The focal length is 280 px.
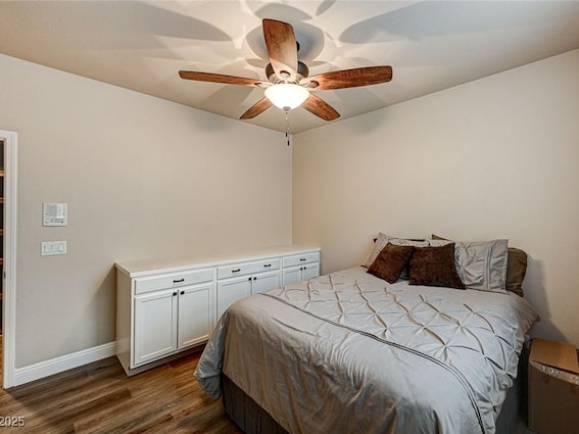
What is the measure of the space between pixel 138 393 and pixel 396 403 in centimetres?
208

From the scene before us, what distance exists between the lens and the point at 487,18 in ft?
5.77

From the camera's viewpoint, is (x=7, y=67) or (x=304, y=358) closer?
(x=304, y=358)

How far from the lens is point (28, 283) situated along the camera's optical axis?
234cm

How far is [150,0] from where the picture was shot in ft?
5.39

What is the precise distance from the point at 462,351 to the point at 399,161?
90.3 inches

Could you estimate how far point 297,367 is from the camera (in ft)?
4.62

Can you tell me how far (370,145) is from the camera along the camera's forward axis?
3405 mm

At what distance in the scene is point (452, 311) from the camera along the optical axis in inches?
67.6

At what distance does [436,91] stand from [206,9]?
7.49 ft

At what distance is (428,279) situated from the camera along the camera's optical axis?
233 cm

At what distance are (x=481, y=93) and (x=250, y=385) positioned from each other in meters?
3.06

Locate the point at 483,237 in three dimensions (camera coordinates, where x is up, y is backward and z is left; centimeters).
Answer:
(-19, -255, -179)

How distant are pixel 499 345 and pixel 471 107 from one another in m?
2.16

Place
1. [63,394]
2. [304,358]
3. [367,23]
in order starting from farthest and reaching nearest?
[63,394] → [367,23] → [304,358]

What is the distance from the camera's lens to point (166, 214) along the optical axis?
3102 mm

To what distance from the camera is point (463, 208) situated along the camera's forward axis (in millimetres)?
2680

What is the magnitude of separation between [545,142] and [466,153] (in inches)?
22.5

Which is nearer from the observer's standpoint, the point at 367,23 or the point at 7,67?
the point at 367,23

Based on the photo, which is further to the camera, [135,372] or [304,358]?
[135,372]

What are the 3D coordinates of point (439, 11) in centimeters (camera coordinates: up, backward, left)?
(126, -170, -92)

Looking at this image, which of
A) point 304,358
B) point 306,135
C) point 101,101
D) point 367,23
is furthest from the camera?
point 306,135

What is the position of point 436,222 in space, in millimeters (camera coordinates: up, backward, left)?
(-53, -2859, -1519)
